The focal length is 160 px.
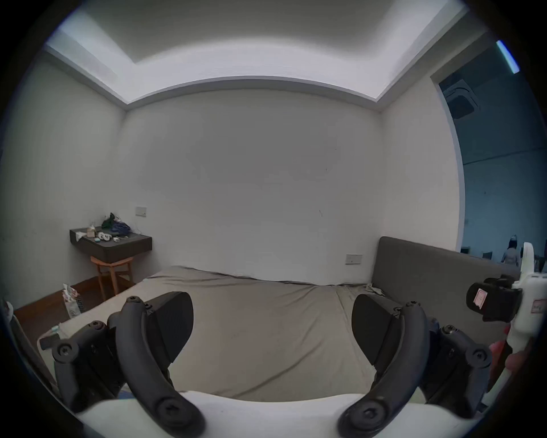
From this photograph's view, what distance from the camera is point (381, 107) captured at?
1223 mm

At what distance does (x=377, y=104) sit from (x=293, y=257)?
1.816m

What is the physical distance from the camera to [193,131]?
51.12 inches

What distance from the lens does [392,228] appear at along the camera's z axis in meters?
1.227

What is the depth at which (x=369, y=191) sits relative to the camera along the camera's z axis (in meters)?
1.358

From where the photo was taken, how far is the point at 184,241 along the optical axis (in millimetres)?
1353

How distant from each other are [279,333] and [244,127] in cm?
158.4

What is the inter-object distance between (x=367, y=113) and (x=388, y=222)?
118.2 centimetres

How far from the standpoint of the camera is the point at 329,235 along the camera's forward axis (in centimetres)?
137.1

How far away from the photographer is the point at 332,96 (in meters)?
1.259

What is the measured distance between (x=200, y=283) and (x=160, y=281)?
32.3cm

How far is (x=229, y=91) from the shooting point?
50.27 inches

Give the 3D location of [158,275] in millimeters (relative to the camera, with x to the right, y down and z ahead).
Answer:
(-954, 464, 1074)

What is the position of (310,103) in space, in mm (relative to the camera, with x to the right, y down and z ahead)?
(357, -1148, 1303)

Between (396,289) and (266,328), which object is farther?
(396,289)

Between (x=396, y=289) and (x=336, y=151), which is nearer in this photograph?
(x=396, y=289)

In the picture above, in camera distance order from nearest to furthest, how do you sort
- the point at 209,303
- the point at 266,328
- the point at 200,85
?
1. the point at 266,328
2. the point at 209,303
3. the point at 200,85

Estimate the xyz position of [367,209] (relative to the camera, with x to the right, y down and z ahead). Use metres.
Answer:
(0.882, -0.099, 1.365)

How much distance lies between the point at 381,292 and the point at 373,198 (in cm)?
87.4

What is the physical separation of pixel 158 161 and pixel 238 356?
174.0 cm

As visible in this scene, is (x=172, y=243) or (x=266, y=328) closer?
(x=266, y=328)

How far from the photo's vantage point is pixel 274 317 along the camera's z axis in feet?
2.765

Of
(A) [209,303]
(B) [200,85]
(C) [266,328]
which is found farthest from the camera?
(B) [200,85]
